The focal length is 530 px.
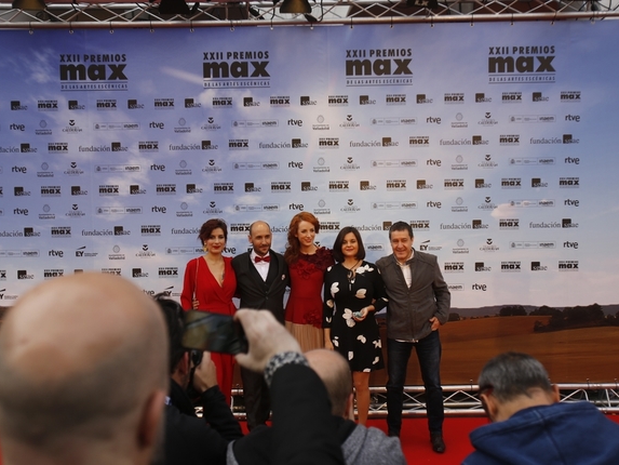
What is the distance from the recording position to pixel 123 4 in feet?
15.2

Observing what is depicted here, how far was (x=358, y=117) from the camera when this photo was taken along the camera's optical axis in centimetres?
459

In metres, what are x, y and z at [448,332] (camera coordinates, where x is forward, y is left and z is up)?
(4.59, -1.21, -0.87)

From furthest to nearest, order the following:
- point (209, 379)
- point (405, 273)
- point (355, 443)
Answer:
point (405, 273), point (209, 379), point (355, 443)

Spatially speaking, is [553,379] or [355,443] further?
[553,379]

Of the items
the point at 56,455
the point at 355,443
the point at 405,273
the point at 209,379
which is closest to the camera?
the point at 56,455

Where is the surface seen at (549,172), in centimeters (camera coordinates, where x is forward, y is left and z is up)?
(456, -207, 52)

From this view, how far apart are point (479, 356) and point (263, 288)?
1969 millimetres

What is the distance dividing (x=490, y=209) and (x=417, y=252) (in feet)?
2.97

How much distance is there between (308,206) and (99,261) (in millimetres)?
1884

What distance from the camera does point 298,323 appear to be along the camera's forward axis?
13.9ft

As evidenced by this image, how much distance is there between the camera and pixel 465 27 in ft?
15.0

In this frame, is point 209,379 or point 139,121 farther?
point 139,121

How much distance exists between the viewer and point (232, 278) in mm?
4252

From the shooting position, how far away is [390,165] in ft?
15.1

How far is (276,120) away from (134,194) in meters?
1.39

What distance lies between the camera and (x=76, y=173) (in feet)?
15.2

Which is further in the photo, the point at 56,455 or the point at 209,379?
the point at 209,379

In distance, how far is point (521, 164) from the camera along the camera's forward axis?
457cm

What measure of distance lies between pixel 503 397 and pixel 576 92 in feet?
12.7

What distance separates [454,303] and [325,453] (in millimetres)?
4105

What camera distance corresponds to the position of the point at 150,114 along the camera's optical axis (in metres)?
4.64

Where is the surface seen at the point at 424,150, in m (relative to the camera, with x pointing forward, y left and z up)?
(4.59, -0.99, 0.71)
